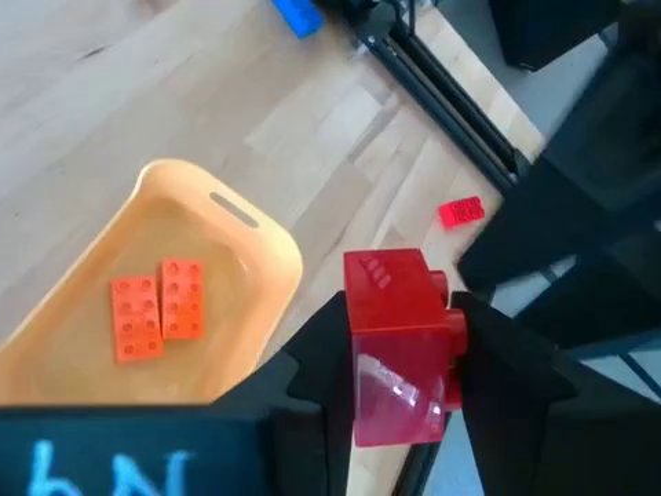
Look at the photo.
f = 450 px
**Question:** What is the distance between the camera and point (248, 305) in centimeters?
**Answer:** 41 cm

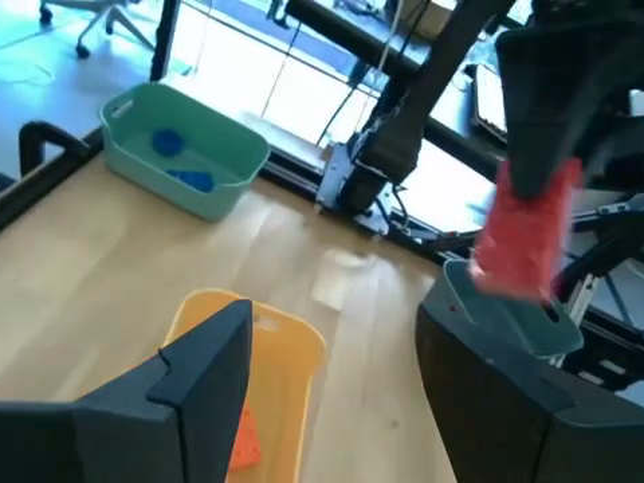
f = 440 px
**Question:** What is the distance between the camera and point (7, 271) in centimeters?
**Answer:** 41 cm

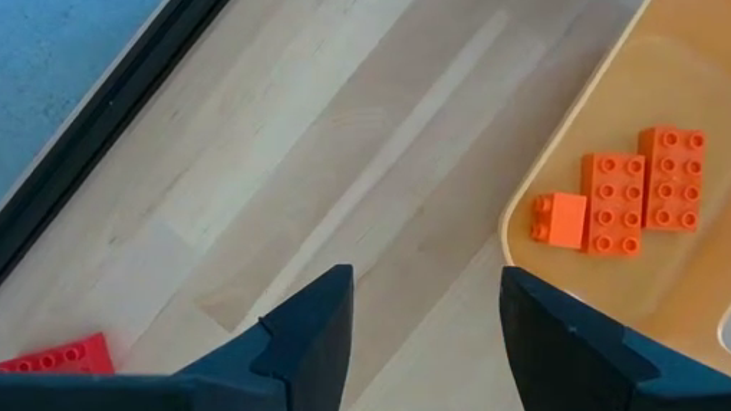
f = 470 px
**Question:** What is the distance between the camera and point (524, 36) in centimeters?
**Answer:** 31 cm

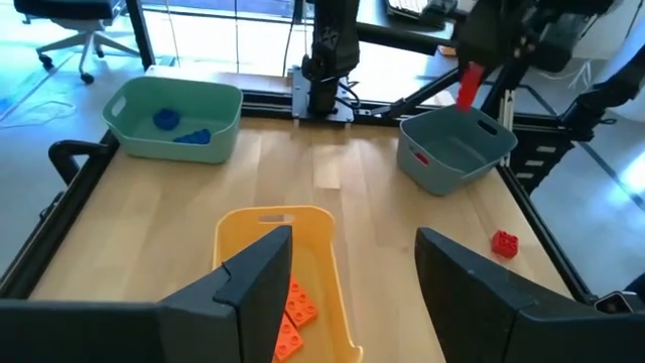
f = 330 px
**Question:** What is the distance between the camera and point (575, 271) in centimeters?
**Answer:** 51 cm

